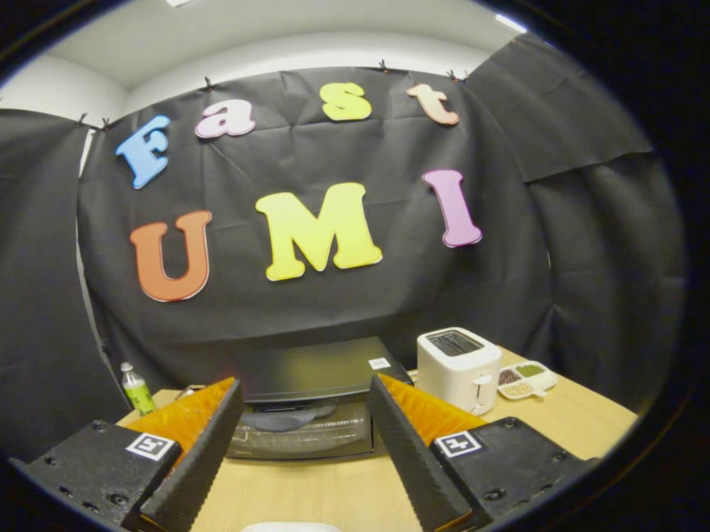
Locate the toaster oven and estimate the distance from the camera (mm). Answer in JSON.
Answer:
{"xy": [308, 404], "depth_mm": 292}

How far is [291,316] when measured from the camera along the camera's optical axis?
2.269 ft

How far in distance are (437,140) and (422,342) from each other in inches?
32.29

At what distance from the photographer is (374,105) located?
0.841m

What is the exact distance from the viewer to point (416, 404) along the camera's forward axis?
10.5 cm

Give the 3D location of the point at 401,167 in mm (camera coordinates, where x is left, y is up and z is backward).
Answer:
(-171, 380, -811)

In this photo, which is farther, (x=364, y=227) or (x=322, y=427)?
(x=364, y=227)

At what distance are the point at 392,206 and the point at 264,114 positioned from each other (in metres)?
0.622

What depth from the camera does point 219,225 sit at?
0.705 metres

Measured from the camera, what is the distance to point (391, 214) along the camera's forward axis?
30.81 inches

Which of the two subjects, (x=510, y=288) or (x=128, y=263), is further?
(x=510, y=288)

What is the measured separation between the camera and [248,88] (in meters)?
0.768

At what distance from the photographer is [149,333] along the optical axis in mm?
602

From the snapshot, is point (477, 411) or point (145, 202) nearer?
point (477, 411)

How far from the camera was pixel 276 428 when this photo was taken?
0.259 m

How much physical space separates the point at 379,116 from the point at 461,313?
85.8 centimetres

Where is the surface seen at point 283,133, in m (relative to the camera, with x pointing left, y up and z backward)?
(0.225, 0.544, -0.773)

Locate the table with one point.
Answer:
(580,424)

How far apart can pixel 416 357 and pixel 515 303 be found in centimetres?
45.4
